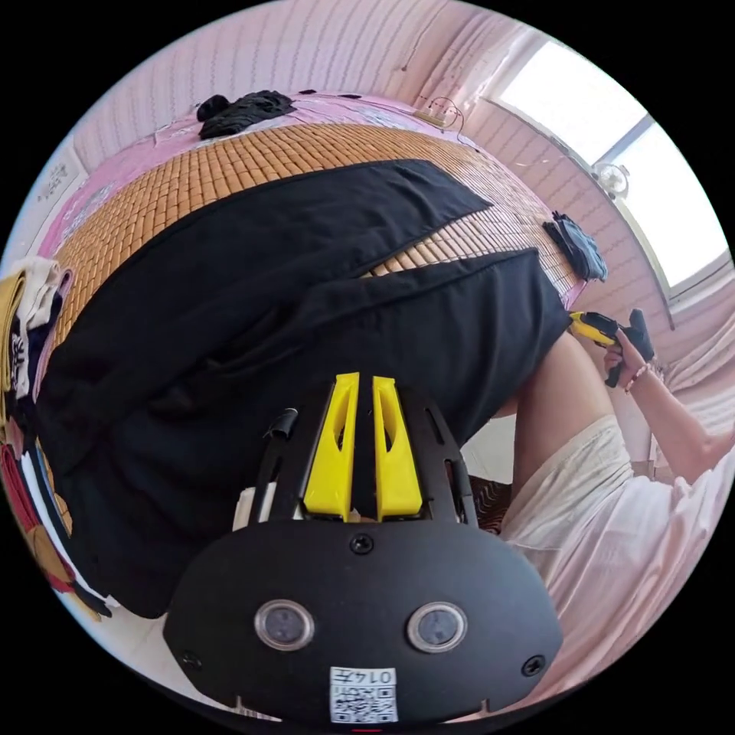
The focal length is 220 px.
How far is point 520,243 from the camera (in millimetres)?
454

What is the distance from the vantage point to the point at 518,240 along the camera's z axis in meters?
0.455

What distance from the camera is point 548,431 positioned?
0.311m

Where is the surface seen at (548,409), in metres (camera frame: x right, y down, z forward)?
(0.349, 0.069, 0.335)

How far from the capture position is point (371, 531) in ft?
0.163

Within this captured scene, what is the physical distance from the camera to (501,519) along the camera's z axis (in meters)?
0.297

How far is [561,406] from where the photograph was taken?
31.3 cm

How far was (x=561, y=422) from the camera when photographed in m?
0.296

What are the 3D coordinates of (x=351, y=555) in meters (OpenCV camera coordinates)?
(-0.005, 0.046, 0.044)

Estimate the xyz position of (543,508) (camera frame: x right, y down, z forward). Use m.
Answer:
(0.258, 0.200, 0.222)

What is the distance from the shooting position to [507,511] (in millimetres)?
289

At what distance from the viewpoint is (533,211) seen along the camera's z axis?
0.610 meters
